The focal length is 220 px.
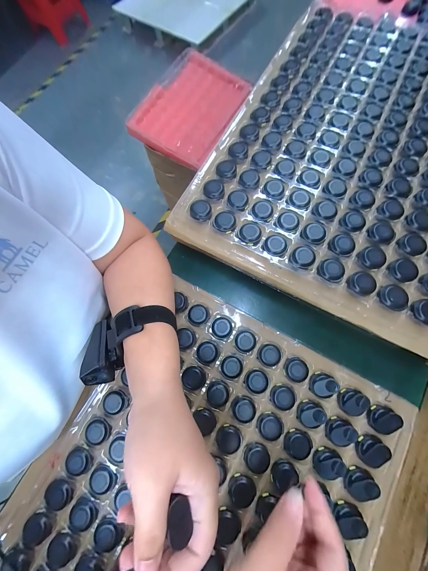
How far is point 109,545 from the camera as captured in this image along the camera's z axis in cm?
24.3

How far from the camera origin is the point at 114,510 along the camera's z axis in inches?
9.91

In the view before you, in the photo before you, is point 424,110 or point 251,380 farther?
point 424,110

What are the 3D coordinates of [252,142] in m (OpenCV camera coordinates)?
(0.057, -0.211, 0.326)

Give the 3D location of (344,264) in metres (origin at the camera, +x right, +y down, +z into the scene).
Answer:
(0.158, -0.025, 0.267)

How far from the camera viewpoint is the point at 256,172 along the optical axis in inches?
12.18

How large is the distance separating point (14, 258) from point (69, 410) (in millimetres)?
196

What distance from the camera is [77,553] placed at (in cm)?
24.4

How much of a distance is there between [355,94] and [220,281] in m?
0.349

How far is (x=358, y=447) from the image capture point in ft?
0.843

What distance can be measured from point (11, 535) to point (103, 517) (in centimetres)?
10.7

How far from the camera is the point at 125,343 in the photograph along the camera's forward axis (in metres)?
0.221

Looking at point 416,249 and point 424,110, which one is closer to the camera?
point 416,249

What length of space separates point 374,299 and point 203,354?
0.217m

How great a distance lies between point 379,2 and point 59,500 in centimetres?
97.2

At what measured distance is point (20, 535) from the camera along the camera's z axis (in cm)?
24.9

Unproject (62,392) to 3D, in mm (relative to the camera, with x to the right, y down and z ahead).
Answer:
(-168, 118, 245)

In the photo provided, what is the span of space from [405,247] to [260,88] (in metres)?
0.316

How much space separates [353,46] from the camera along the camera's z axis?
35.7 centimetres

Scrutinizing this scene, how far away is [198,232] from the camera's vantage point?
0.295 metres

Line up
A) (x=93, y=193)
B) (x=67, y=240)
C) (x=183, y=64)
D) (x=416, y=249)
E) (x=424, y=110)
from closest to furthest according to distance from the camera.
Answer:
1. (x=67, y=240)
2. (x=93, y=193)
3. (x=416, y=249)
4. (x=424, y=110)
5. (x=183, y=64)

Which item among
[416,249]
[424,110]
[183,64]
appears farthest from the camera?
[183,64]

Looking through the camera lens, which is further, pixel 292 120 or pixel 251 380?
pixel 292 120
